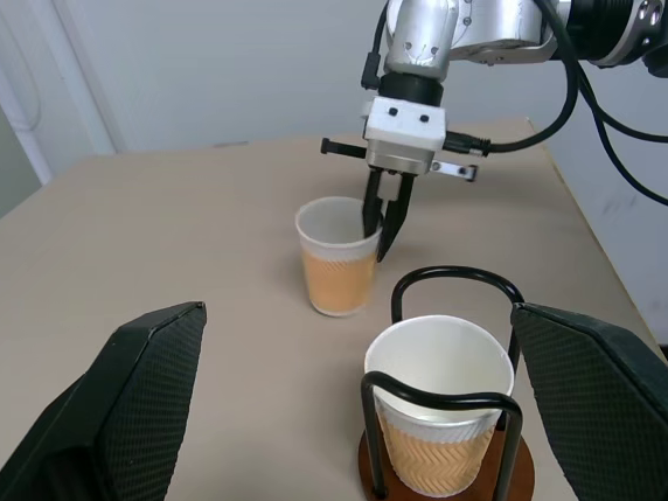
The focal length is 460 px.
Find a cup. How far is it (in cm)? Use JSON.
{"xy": [339, 259], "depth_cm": 35.3}
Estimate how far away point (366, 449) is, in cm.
28.7
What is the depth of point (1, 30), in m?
0.802
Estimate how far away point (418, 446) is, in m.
0.221
